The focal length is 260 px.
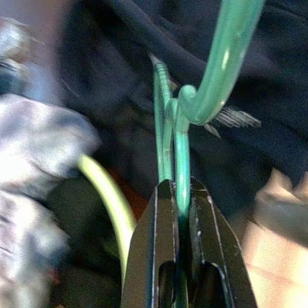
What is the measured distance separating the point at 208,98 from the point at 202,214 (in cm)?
3.5

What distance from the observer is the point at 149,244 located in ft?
0.231

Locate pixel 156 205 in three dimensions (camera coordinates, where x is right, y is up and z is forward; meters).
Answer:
(0.001, -0.016, 0.082)

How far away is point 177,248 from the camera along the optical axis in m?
0.068

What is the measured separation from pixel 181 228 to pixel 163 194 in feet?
0.041

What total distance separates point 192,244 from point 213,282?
0.011m

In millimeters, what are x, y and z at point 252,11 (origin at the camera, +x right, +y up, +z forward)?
(21, 31, 56)

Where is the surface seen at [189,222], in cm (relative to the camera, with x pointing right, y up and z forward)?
(1.1, -2.1, 8.0)

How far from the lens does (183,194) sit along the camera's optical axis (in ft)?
0.280

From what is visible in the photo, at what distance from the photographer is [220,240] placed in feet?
0.231

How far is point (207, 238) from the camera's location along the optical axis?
0.230ft

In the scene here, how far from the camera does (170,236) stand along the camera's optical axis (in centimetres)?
7.1

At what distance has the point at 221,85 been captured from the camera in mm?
61

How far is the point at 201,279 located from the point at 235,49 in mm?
57

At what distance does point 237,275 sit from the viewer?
2.45 inches

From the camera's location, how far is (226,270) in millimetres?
63

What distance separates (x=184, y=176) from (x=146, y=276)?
0.035 meters
